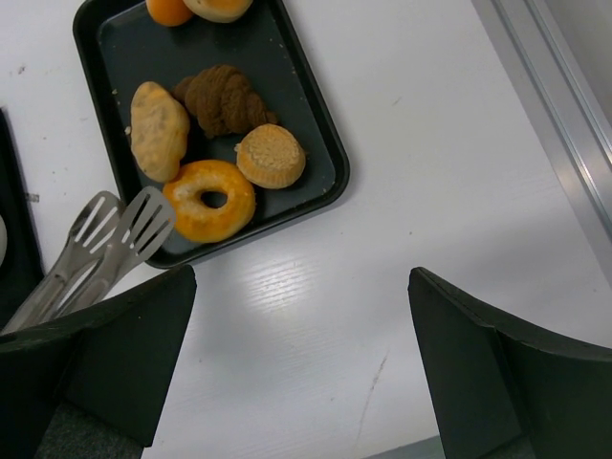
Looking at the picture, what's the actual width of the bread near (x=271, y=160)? 65 millimeters.
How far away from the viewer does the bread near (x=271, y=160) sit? 357 millimeters.
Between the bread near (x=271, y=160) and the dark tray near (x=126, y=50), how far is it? 256 millimeters.
